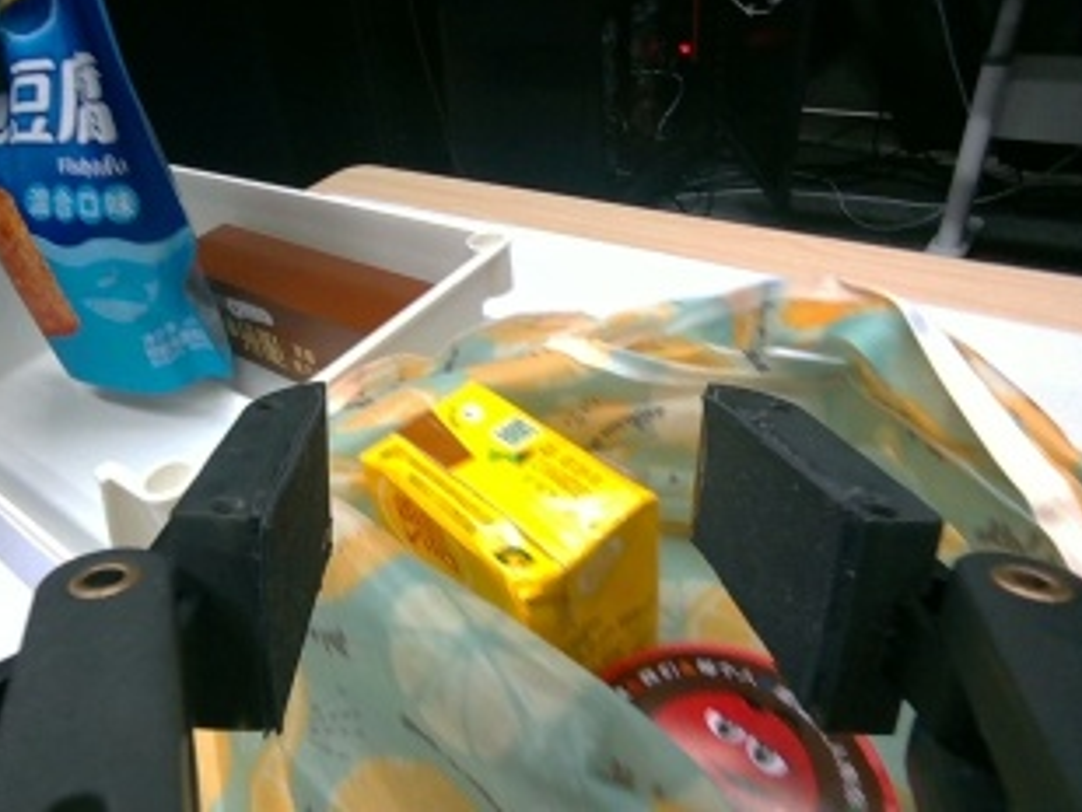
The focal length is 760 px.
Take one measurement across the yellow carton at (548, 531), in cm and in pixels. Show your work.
Actual size ≈ 7.6 cm
Edge pixels: (401, 431), (656, 605)
Apparent size = √((656 − 401)² + (605 − 431)²) = 309 px
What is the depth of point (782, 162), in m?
1.569
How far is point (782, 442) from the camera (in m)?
0.083
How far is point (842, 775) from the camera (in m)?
0.145
